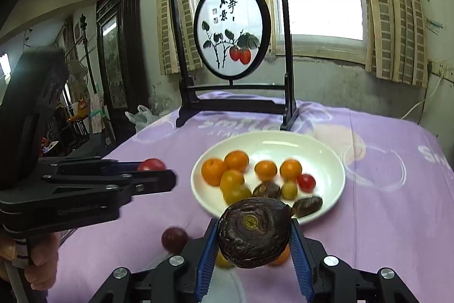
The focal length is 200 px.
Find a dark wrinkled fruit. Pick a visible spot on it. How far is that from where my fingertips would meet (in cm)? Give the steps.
Where the fingertips would meet: at (256, 228), depth ≈ 12.9 cm
Dark wrinkled fruit: at (254, 233), depth ≈ 10.6 cm
Ahead = object depth - fingertip depth = 10.6 - 12.9 = -2.3 cm
Right of the fingertips ≈ -0.1 cm
Down from the fingertips ≈ -0.4 cm
Distance = √(ahead² + right² + down²) = √((-2.3)² + (-0.1)² + (-0.4)²) = 2.3 cm
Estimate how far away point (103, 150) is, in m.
1.539
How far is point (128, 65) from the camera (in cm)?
114.9
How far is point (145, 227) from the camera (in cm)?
27.7
